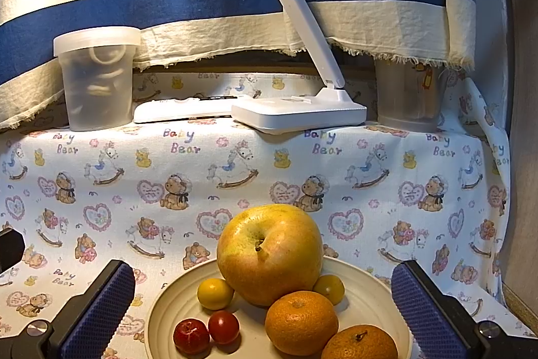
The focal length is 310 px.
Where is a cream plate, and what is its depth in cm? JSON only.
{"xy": [369, 302], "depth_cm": 23.9}
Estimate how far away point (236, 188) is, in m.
0.294
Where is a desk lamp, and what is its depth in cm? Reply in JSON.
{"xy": [332, 108], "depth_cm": 29.0}
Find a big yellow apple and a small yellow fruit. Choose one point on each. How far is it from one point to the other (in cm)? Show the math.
Big yellow apple: at (270, 247), depth ≈ 21.9 cm
Small yellow fruit: at (214, 293), depth ≈ 23.8 cm
Gap in the image plane ≈ 6.4 cm
Depth gap = 23.8 - 21.9 = 1.9 cm
Distance = √(gap in the image plane² + depth gap²) = √(6.4² + 1.9²) = 6.7 cm
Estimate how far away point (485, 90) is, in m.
0.299
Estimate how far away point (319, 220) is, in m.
0.305
